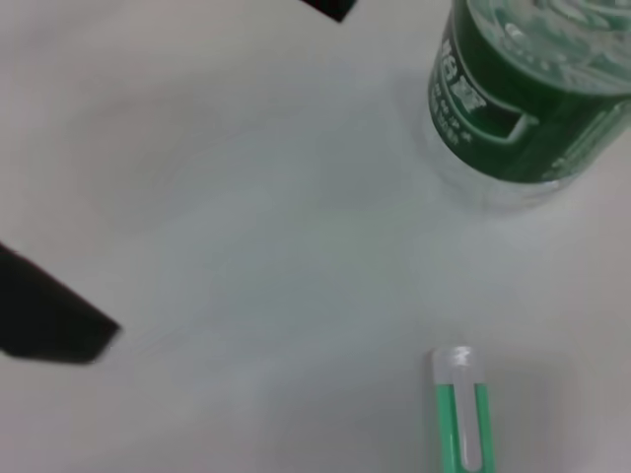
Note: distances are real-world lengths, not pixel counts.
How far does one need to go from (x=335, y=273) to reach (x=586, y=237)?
8.7 centimetres

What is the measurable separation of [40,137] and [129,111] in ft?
0.108

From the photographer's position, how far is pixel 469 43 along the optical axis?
0.144m

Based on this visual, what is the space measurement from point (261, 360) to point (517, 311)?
8.6 cm

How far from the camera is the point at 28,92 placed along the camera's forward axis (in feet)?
0.737

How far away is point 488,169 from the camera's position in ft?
0.580

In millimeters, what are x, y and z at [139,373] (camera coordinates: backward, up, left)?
(-195, -44, 59)

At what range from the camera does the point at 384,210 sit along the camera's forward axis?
210mm

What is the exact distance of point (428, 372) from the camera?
0.194 m

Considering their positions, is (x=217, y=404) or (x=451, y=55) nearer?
(x=451, y=55)

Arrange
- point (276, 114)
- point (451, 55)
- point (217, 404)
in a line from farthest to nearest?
point (276, 114) > point (217, 404) > point (451, 55)

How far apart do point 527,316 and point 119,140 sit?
6.14 inches

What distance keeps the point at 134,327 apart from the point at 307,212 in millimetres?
70

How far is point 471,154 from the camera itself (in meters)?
0.174

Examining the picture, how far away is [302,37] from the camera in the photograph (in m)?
0.229

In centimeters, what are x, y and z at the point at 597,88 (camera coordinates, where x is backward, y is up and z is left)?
(-13.1, 3.3, -6.0)

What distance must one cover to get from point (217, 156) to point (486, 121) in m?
0.100

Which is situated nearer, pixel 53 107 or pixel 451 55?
pixel 451 55

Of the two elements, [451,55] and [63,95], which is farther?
[63,95]

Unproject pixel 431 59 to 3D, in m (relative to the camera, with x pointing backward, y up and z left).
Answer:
(-0.226, 0.067, -0.041)

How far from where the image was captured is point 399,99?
8.73 inches

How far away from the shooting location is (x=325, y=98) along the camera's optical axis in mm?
222

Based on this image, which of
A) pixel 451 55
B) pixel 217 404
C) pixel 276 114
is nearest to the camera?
pixel 451 55
